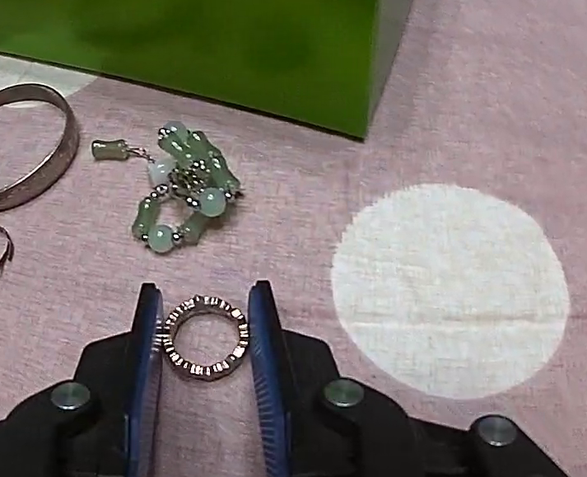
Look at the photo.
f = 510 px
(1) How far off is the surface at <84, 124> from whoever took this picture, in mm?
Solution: 172 mm
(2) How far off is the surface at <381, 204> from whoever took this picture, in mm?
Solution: 154 mm
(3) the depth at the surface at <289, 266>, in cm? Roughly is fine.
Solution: 14 cm
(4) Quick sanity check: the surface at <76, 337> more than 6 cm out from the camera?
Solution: Yes
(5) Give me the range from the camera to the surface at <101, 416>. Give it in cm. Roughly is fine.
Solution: 8 cm
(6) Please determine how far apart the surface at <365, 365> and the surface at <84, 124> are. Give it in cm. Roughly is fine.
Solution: 13 cm
